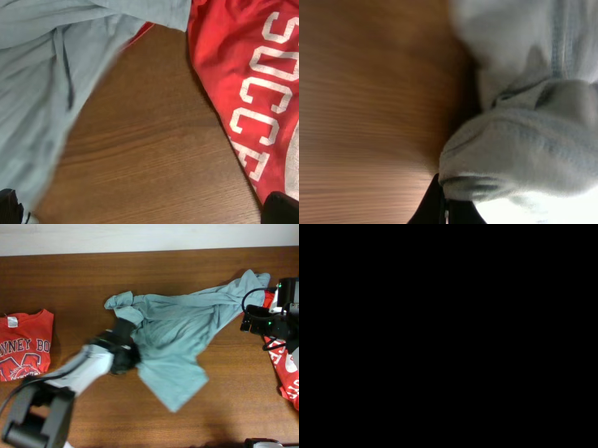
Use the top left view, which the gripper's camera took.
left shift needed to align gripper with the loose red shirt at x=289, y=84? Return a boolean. false
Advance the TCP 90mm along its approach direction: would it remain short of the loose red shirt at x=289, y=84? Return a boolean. true
